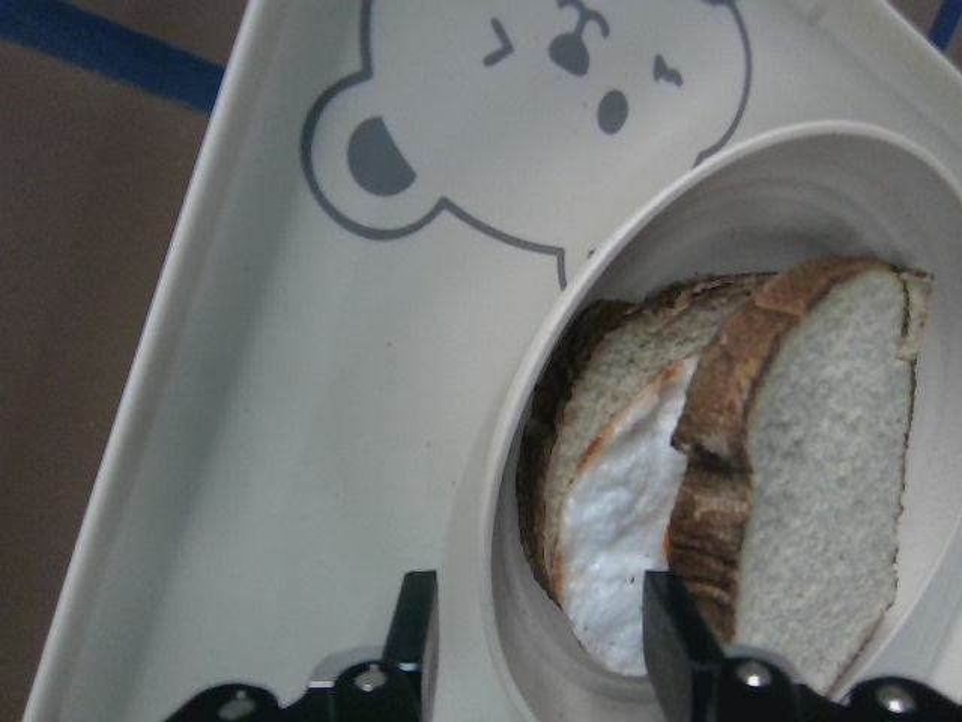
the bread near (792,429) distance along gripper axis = 45 millimetres
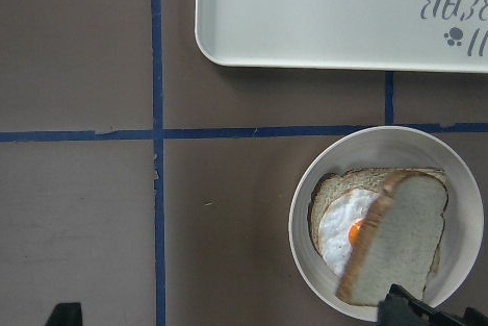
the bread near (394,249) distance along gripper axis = 308 millimetres
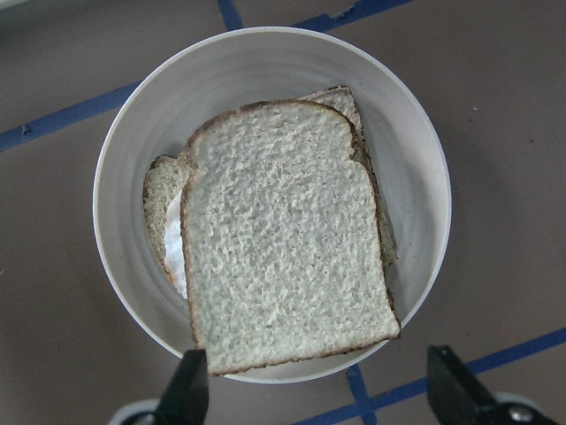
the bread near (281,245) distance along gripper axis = 55 millimetres
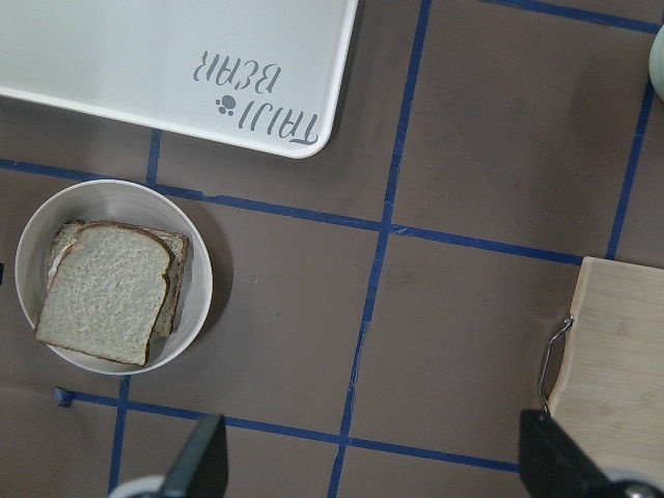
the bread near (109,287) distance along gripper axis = 311 millimetres
